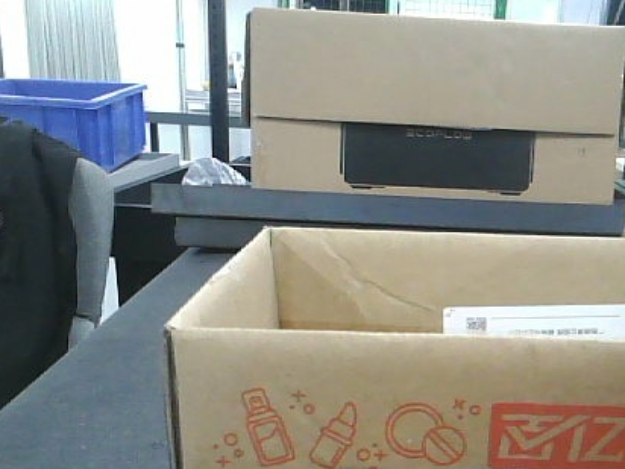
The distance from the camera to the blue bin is 1.53 meters.
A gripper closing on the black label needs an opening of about 0.08 meters.
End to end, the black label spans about 0.26 meters.
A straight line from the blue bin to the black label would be 0.91 meters long.
